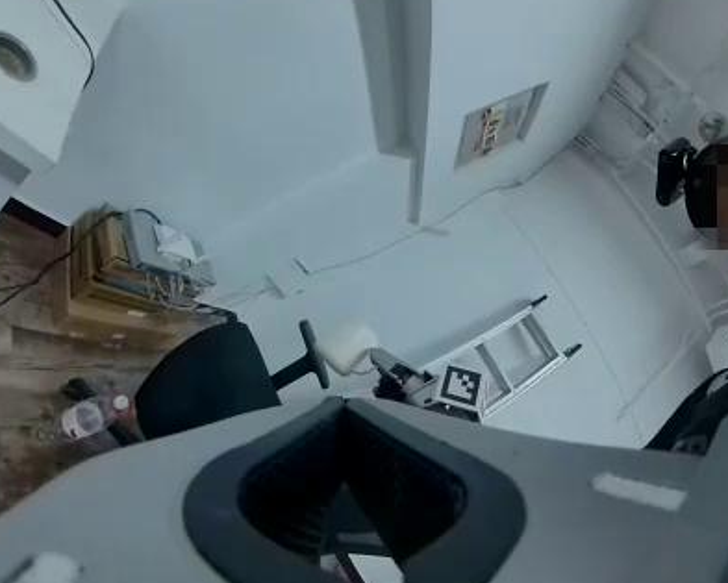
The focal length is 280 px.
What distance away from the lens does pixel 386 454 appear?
0.282ft

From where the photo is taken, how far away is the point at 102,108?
458mm

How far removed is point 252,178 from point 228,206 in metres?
0.162

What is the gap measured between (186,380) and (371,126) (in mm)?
1076

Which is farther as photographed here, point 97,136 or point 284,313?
point 284,313

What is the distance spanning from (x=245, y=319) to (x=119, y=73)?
1.542m

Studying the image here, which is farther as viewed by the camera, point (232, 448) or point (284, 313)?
point (284, 313)

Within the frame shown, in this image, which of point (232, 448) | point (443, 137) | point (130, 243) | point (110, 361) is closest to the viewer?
point (232, 448)

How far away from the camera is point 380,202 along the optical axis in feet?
5.038

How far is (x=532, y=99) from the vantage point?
1.176 m

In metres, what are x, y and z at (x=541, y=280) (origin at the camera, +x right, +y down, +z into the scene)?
(1.180, -0.055, 1.720)

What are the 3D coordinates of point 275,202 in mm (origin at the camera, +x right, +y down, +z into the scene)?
(-388, -389, 1147)

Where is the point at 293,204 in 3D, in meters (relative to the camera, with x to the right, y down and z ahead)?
(-0.318, -0.396, 1.206)

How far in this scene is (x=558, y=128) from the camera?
58.50 inches

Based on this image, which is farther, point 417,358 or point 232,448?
point 417,358

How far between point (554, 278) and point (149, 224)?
87.75 inches

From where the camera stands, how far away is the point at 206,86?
1.893ft

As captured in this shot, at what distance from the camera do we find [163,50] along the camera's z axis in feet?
1.420

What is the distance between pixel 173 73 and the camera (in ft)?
1.624

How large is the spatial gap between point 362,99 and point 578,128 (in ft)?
6.127

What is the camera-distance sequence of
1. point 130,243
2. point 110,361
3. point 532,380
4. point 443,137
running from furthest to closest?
point 532,380 > point 443,137 > point 110,361 > point 130,243

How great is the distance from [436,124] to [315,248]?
3.079ft

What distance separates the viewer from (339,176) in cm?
119.8
